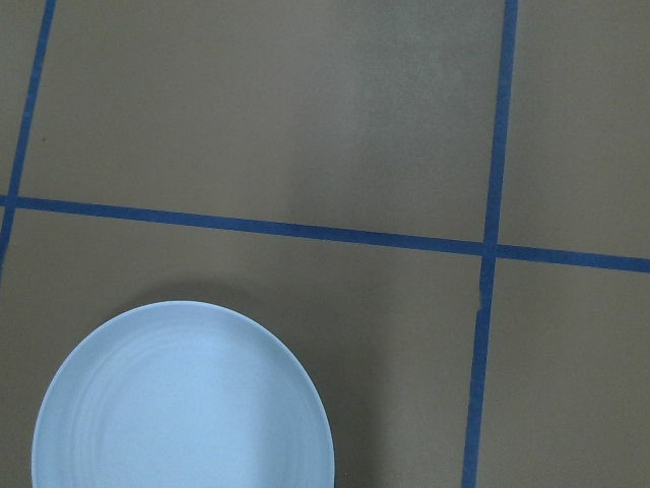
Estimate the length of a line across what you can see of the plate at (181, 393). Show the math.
Real span: about 20.9 cm
Opposite edges: (46, 394), (317, 394)
Span in the image = 317 - 46 = 271 px
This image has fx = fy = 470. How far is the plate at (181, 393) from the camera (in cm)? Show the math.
Distance from the camera = focal length * real span / span in the image = 470 * 20.9 / 271 = 36.2 cm
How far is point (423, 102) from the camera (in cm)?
37.5
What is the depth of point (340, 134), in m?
0.380
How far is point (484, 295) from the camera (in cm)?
35.5
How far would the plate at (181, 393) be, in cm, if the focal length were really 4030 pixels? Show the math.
Distance from the camera = focal length * real span / span in the image = 4030 * 20.9 / 271 = 310.8 cm
